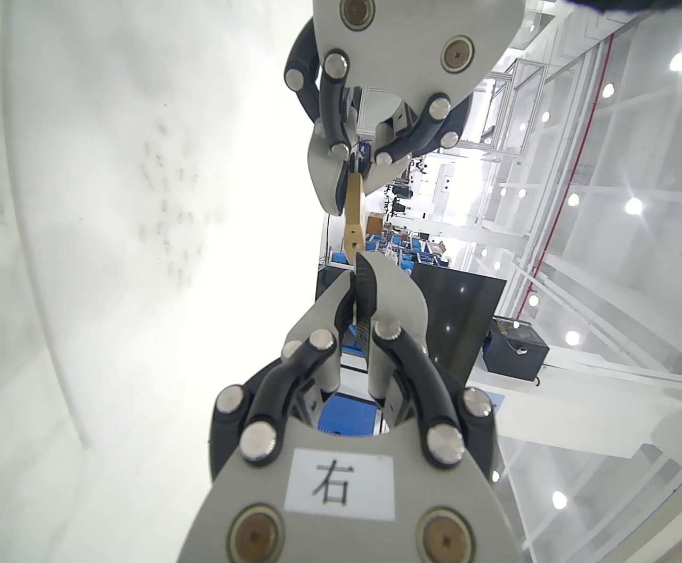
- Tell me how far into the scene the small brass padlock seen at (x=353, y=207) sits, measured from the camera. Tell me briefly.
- 0.13 metres from the camera.
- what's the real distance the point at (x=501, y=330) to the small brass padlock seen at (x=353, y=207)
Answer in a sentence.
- The distance is about 3.62 metres.
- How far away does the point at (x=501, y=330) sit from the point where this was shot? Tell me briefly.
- Roughly 3.14 metres from the viewpoint.
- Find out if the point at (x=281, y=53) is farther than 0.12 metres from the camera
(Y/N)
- Y
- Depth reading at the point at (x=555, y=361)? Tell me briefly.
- 3.06 metres, roughly.
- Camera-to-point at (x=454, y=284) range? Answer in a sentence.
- Its depth is about 2.19 metres.
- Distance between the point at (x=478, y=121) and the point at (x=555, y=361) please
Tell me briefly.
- Somewhere around 3.06 metres.
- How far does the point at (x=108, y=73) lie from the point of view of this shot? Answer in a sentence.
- The point at (x=108, y=73) sits about 0.12 metres away.
